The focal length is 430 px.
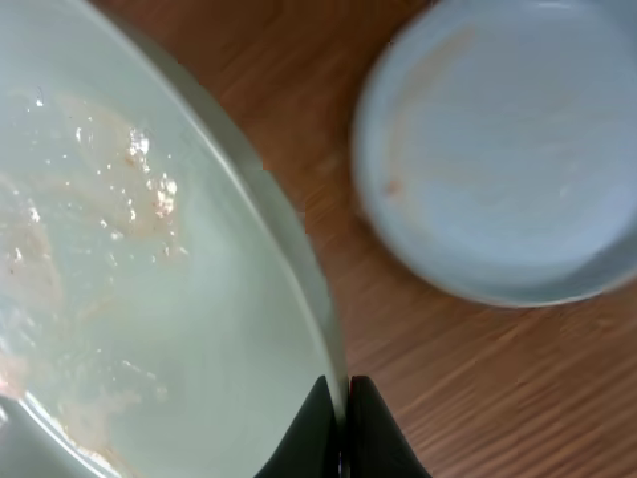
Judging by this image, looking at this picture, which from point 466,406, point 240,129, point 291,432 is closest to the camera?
point 291,432

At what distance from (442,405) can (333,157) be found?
17.8 centimetres

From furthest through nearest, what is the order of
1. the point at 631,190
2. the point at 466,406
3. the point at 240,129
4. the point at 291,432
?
the point at 240,129 > the point at 466,406 > the point at 631,190 > the point at 291,432

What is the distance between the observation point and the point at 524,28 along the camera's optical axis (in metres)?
0.24

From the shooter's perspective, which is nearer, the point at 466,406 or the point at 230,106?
the point at 466,406

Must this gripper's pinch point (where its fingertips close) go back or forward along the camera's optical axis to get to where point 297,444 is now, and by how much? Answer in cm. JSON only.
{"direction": "back", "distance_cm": 3.1}

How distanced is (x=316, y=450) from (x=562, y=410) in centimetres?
24.9

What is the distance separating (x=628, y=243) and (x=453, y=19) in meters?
0.17

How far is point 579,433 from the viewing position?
0.25 meters

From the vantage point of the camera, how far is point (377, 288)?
285mm

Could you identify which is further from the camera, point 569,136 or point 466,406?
point 466,406

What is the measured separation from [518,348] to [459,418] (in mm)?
59

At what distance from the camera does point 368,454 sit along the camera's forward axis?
6.1cm

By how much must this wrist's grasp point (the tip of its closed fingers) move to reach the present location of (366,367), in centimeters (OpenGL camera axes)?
(2.8, -5.2, -19.5)

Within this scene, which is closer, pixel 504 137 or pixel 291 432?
pixel 291 432

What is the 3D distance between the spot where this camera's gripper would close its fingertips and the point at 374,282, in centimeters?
19.3

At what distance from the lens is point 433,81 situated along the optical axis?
0.867ft

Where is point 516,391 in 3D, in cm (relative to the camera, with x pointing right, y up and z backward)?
(12.3, -9.4, -25.8)

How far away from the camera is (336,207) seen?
292mm

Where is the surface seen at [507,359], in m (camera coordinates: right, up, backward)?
(0.117, -0.074, -0.259)

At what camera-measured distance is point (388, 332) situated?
0.28m

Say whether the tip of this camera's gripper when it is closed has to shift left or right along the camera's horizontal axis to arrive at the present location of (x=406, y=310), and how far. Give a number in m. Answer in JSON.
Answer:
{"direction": "right", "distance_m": 0.053}

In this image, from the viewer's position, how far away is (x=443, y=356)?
10.71 inches

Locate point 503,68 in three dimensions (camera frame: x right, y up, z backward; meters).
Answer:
(0.110, 0.101, -0.247)

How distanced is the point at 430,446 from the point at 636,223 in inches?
7.29

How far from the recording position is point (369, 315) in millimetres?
288

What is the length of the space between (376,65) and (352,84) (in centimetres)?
1.9
